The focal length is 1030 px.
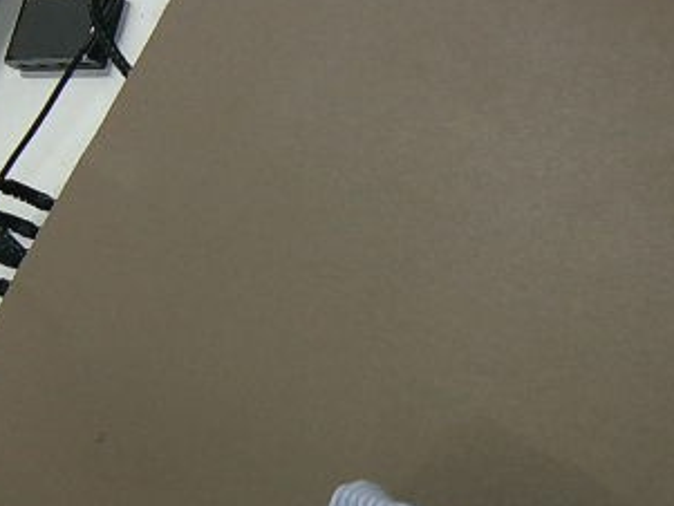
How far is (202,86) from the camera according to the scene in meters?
0.389

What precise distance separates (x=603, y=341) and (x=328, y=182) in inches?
4.44

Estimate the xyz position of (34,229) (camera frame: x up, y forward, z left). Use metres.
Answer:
(0.010, 0.507, 0.139)

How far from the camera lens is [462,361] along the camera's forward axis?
29.4cm

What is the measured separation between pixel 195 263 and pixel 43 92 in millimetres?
296

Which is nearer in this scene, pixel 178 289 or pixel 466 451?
pixel 466 451

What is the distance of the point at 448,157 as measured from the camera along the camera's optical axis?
0.319 metres

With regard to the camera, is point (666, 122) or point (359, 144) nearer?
point (666, 122)

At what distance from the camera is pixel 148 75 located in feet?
1.334

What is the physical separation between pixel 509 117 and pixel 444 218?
0.036 meters

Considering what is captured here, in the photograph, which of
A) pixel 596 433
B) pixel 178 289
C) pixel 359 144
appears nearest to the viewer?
pixel 596 433

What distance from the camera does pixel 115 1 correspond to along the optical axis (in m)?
0.530

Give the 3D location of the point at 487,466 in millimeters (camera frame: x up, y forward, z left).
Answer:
(-59, 279, -41)

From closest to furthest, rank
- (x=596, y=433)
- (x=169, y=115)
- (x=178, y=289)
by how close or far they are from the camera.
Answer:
(x=596, y=433) < (x=178, y=289) < (x=169, y=115)

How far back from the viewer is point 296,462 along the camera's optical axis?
1.033 feet

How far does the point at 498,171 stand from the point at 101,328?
15.8cm

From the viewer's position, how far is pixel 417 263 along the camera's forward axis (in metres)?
0.313

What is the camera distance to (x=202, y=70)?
1.285 feet

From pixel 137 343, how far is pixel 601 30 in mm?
187

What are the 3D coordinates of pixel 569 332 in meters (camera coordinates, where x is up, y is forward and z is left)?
(-0.022, 0.278, -0.063)

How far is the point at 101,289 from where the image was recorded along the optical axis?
1.264 ft

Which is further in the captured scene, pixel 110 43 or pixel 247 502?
pixel 110 43

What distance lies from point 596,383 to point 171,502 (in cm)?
14.7
